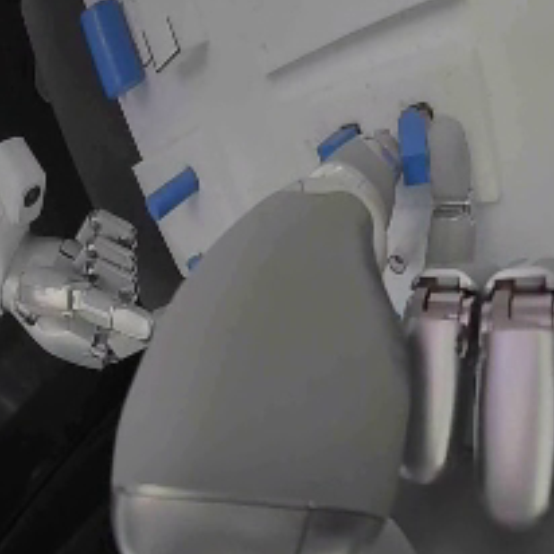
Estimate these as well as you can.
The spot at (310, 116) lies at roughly sixteen centimetres from the camera.
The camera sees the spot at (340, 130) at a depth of fifteen centimetres.
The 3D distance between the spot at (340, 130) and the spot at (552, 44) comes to nine centimetres.
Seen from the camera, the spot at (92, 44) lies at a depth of twenty-five centimetres.
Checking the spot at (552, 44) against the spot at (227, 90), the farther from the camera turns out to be the spot at (227, 90).
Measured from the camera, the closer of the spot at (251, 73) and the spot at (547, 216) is the spot at (547, 216).
